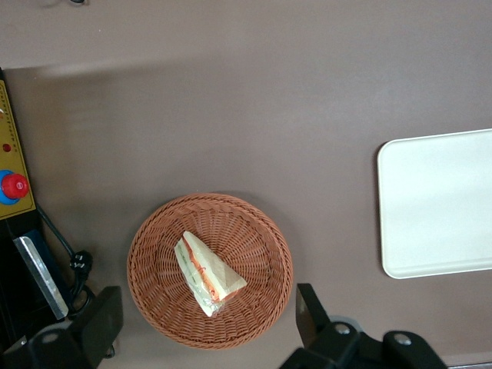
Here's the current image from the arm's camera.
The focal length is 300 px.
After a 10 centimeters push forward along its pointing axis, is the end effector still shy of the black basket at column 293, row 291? The camera can't see the black basket from here.
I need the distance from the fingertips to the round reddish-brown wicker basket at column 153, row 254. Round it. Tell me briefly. Close to 43 centimeters.
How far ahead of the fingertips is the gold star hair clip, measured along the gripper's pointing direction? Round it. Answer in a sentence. I can't find the gold star hair clip in this picture.
